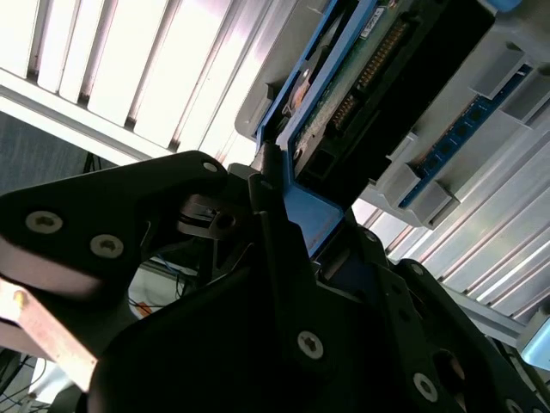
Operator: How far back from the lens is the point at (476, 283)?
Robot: Somewhere near 38.0 centimetres.
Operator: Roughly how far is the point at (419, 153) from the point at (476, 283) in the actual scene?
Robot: That's roughly 19.0 centimetres.
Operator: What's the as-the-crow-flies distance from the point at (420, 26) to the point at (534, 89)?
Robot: Best guess: 22.0 centimetres.
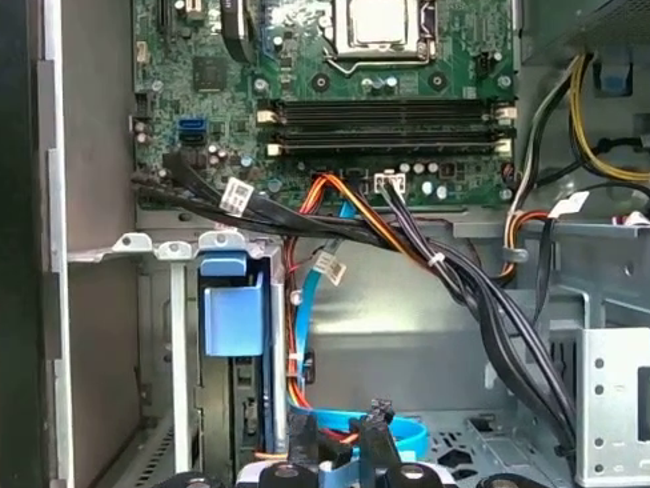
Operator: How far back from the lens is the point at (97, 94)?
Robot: Somewhere near 27.1 centimetres.
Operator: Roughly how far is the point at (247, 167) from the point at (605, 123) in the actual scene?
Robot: That's roughly 24.2 centimetres.
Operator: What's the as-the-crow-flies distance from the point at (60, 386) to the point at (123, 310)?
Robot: Best guess: 13.5 centimetres.
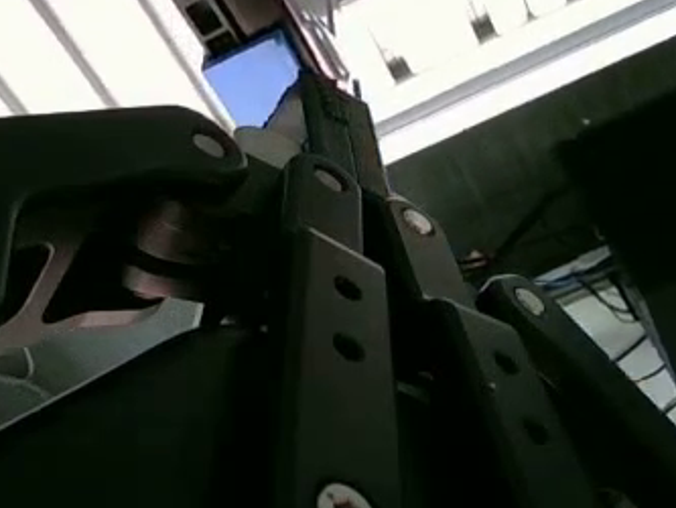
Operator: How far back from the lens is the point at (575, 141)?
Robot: Somewhere near 134.2 centimetres.
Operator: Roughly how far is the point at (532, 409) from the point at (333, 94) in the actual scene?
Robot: That's roughly 8.2 centimetres.
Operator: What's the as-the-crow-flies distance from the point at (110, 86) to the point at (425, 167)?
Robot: Best guess: 105.4 centimetres.
